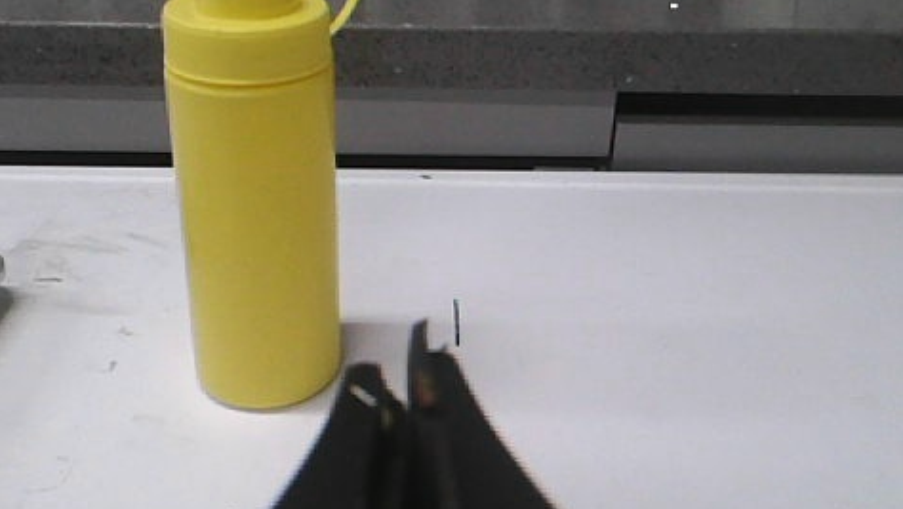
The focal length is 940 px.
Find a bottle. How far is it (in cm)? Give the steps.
Location: (254, 203)
Edge pixels: (166, 102), (335, 119)
Size in pixels = √((335 − 166)² + (119 − 102)²) = 170 px
Actual size ≈ 6.2 cm
Depth = focal length × actual size / size in pixels = 940 × 6.2 / 170 = 34.3 cm
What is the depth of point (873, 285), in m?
0.48
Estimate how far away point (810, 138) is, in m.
0.59
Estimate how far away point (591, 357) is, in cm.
42.6
